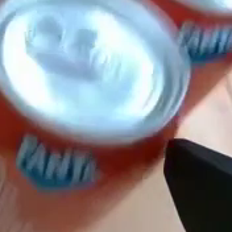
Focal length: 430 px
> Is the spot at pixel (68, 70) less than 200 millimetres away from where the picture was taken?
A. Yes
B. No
A
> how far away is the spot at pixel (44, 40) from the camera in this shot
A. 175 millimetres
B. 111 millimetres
B
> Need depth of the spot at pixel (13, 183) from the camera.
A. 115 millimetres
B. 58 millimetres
A
